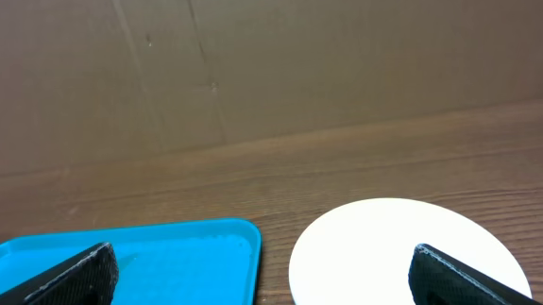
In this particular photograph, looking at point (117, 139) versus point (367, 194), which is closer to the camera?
point (367, 194)

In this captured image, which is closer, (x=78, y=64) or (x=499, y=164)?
(x=499, y=164)

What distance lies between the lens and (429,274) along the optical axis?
0.09 metres

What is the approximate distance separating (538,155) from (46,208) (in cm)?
78.4

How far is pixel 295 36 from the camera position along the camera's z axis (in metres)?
0.54

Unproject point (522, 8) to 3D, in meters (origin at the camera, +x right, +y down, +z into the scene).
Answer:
(0.399, -0.229, 0.492)

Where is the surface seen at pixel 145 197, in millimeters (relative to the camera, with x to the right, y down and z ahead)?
(-213, 77, 512)

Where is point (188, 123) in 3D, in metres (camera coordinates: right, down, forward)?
(-0.175, -0.061, 0.636)

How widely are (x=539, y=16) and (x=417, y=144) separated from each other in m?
0.28

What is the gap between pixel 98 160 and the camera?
69.5cm

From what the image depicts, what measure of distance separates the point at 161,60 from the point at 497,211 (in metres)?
0.57

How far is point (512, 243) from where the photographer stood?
30.1cm

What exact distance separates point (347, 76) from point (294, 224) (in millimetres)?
313

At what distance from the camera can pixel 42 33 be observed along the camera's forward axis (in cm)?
57.8

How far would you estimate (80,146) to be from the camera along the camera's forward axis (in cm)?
68.3

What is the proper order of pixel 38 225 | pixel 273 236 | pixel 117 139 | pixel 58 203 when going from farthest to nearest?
pixel 117 139 > pixel 58 203 > pixel 38 225 > pixel 273 236

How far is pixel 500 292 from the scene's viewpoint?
0.07m

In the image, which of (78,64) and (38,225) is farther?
(78,64)

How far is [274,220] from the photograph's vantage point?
1.308ft

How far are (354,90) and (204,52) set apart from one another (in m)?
0.29

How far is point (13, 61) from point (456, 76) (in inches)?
34.09

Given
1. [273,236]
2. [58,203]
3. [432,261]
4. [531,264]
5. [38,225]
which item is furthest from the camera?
[58,203]

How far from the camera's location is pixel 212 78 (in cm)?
59.1
